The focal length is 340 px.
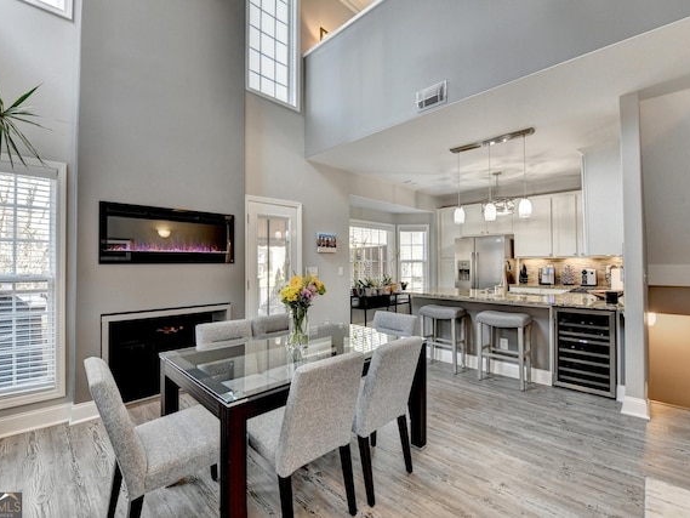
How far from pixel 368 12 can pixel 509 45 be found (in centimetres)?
178

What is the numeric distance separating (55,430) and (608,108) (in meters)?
5.51

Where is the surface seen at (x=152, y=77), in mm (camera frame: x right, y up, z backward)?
(-1847, 1738, -3214)

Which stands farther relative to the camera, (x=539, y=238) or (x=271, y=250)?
(x=539, y=238)

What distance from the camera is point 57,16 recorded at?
9.28 ft

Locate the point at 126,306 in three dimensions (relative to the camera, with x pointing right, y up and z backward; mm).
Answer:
(-1978, -428, -3033)

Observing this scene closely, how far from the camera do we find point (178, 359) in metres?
2.07

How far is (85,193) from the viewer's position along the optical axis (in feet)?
9.23

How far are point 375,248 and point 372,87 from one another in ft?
12.9

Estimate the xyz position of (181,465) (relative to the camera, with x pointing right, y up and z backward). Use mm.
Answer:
(-735, -922, -1509)

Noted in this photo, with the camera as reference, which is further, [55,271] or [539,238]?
[539,238]

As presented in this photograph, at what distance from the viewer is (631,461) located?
91.3 inches

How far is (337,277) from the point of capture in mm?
5097

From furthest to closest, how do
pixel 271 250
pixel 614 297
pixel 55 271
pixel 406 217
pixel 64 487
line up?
pixel 406 217 → pixel 271 250 → pixel 614 297 → pixel 55 271 → pixel 64 487

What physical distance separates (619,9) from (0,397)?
5.18m

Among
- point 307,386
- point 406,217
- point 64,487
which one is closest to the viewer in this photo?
point 307,386

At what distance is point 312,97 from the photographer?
456cm

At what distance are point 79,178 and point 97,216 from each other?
0.33 meters

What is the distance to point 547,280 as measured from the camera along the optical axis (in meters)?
6.24

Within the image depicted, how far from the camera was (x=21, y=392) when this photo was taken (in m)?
2.63

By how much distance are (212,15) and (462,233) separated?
544cm

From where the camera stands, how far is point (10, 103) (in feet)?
8.58

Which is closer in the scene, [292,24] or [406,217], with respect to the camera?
[292,24]
